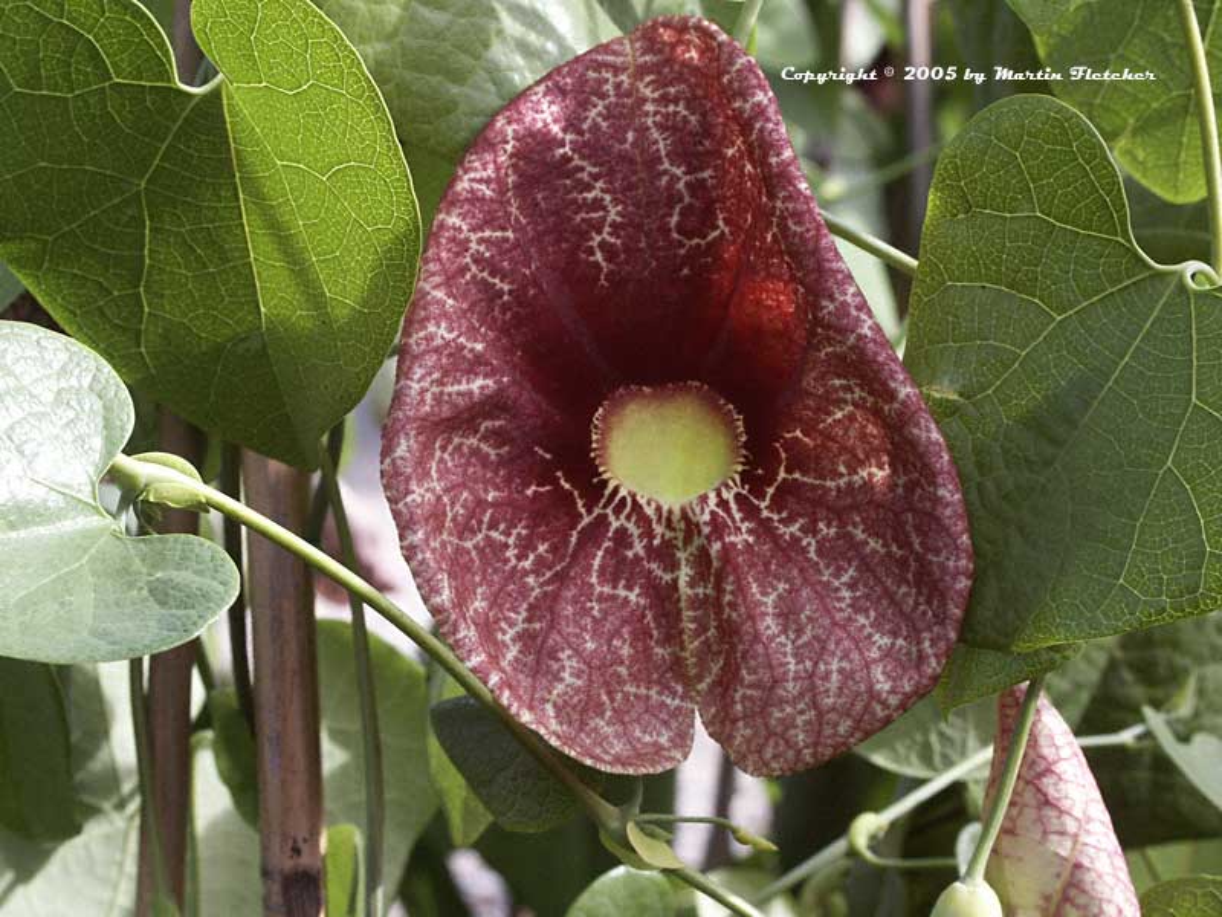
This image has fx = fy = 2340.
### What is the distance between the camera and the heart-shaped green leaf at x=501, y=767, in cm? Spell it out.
fifty centimetres

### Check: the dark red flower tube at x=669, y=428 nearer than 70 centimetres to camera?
yes

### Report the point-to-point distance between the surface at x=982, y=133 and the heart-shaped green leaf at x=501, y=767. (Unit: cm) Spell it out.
seventeen centimetres

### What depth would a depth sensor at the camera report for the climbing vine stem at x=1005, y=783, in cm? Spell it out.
forty-seven centimetres

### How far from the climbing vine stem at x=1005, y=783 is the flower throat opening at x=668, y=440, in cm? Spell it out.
ten centimetres

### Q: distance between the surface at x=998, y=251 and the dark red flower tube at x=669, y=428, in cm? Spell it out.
eight centimetres

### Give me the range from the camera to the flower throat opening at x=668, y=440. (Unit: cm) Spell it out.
forty-nine centimetres

